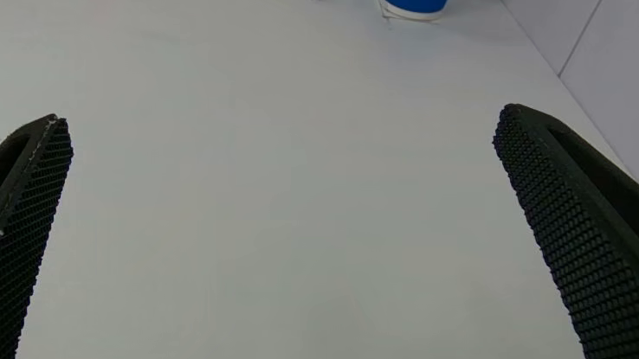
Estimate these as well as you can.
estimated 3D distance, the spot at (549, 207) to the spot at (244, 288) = 17.2 centimetres.
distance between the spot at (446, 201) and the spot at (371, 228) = 5.6 centimetres.
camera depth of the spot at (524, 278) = 30.1 centimetres.
